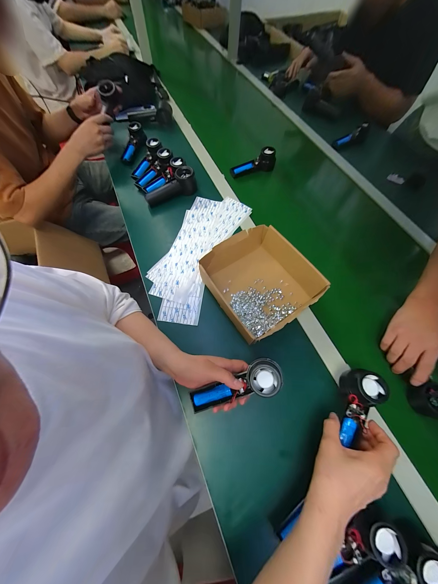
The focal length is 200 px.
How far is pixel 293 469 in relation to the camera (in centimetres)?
33.1

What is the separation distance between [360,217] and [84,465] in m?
1.98

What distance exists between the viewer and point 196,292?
476 mm

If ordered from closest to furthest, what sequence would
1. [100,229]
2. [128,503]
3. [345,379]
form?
[128,503] < [345,379] < [100,229]

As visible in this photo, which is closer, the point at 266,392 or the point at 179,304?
the point at 266,392

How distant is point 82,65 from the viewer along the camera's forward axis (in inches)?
35.26

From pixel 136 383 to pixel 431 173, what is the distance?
3.711ft

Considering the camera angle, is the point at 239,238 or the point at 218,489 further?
the point at 239,238

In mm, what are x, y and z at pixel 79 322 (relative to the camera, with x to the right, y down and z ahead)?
(-193, 42, 270)

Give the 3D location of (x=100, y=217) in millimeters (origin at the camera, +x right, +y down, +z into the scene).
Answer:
(-491, -306, 807)

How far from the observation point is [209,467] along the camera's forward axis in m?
0.36

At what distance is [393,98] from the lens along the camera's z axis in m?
0.84

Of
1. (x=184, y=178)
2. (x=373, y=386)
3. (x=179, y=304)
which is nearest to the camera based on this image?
(x=373, y=386)

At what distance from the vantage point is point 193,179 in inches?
23.59

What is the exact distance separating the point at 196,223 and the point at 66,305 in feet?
1.29

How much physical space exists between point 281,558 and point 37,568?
24.1 cm

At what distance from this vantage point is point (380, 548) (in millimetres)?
274

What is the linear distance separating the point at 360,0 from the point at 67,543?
6.158 ft

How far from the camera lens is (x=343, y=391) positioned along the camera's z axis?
362 mm

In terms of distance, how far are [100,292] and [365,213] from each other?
184.5cm

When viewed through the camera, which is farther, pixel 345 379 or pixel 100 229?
pixel 100 229

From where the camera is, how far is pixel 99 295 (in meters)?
0.36

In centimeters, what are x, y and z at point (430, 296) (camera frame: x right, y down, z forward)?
(41.3, 1.0, 38.2)
